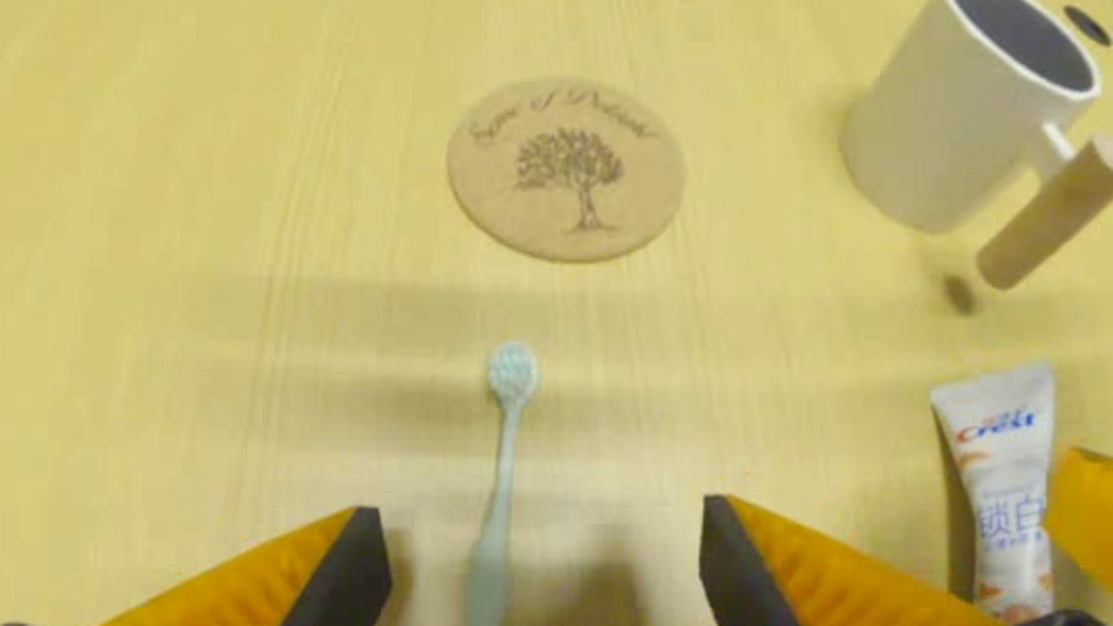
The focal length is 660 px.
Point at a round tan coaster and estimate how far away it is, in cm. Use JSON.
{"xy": [560, 154], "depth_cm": 28.1}
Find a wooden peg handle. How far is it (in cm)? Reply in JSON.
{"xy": [1097, 169], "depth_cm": 17.4}
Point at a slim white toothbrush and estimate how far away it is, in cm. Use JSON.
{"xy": [514, 367], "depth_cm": 22.5}
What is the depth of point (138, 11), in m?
0.315
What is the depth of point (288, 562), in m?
0.115
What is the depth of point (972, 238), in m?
0.285
